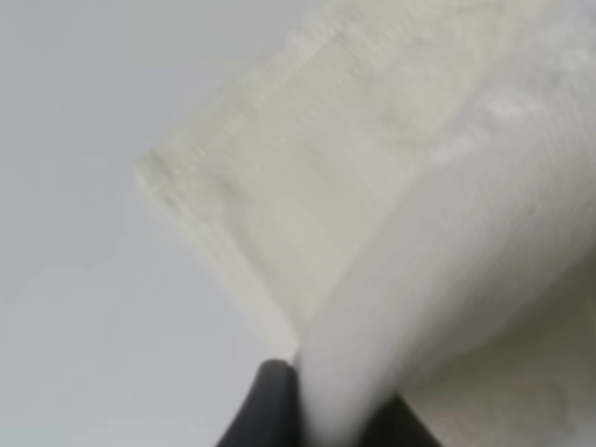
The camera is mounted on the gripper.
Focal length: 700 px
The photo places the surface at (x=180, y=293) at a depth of 223 millimeters.
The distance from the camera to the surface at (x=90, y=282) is 237 millimeters.
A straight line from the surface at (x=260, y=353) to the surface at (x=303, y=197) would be 50 millimeters long.
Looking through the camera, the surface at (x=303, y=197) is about 222 millimeters away.
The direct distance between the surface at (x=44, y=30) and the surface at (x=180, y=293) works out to 122 millimeters.
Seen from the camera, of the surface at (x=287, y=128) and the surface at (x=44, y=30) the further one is the surface at (x=44, y=30).
